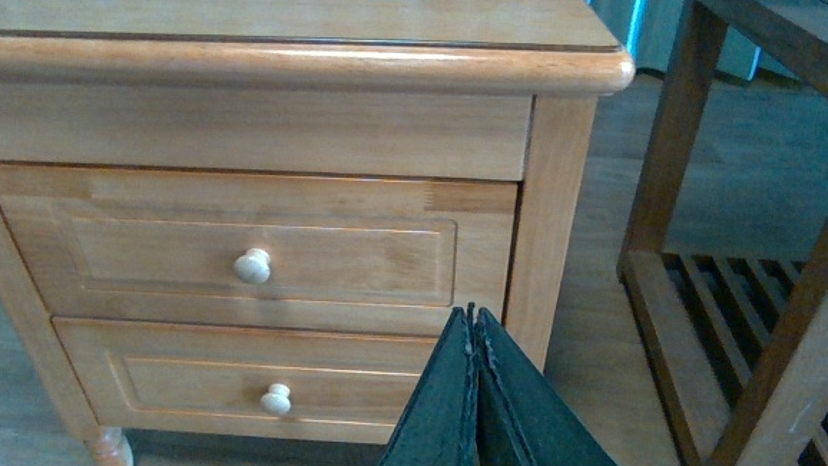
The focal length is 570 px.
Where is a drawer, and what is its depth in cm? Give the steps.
Position in the image: (121, 244)
Edges: (18, 242), (507, 260)
Size in the image = sqrt((507 - 18)^2 + (260 - 242)^2) = 489 px
True size ≈ 36.8 cm
Depth = focal length * true size / size in the image = 570 * 36.8 / 489 = 42.9 cm
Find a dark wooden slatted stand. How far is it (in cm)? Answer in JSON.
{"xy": [758, 450], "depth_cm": 49.1}
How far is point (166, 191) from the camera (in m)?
0.394
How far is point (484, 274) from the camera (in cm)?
41.6
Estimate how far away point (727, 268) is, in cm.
83.4
